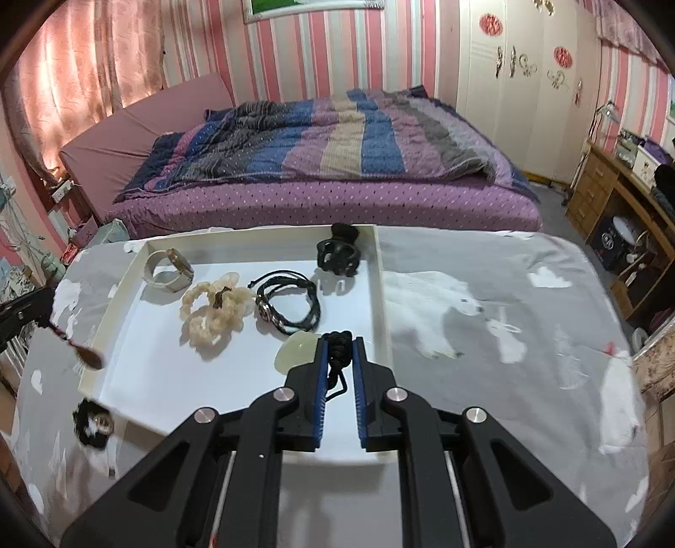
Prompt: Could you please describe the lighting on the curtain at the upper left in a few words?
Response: Bright, with light glowing through it

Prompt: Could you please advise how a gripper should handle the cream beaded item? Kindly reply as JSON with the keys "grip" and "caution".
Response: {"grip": "close gently around one section of the beads", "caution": "avoid pulling or snagging it"}

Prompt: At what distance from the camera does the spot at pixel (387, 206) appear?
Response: Around 34.7 in.

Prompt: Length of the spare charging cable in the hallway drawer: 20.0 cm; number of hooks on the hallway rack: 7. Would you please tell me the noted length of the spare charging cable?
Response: The spare charging cable is noted as 20.0 cm long.

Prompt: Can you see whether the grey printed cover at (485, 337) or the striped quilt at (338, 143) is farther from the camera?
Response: The more distant is the striped quilt.

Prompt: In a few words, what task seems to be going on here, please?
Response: Sorting small accessories with a gripper

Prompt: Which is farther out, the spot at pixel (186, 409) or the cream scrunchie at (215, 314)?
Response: The cream scrunchie at (215, 314) is deeper.

